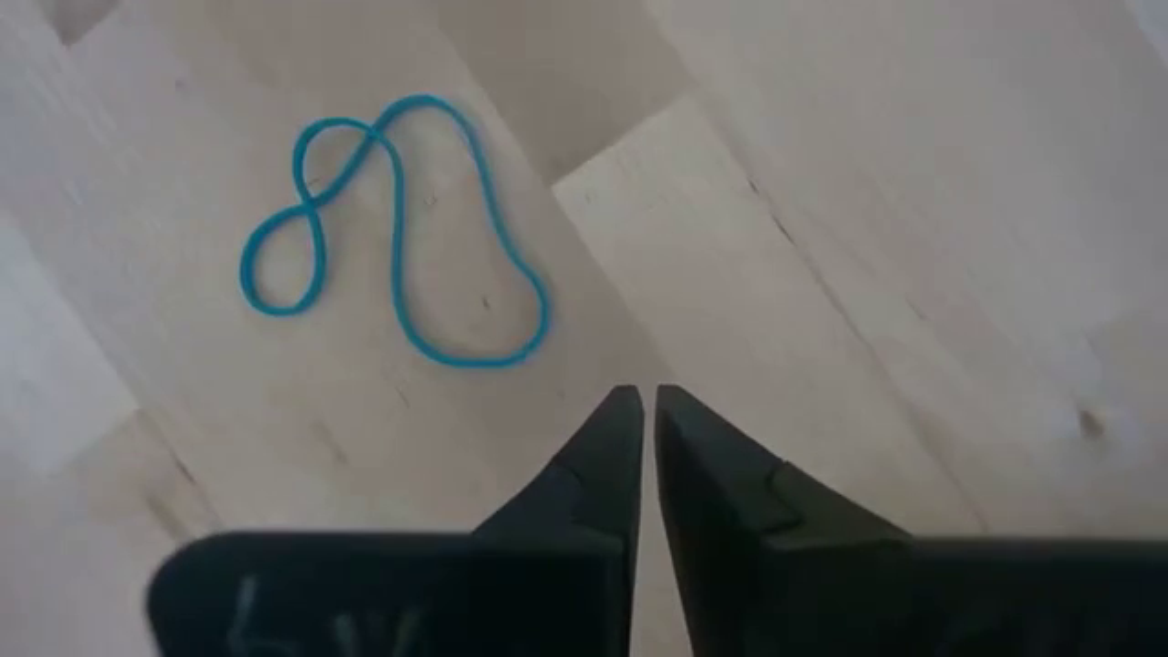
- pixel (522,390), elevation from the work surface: 0.0 inches
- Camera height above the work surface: 6.4 inches
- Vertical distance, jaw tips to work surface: 2.2 inches
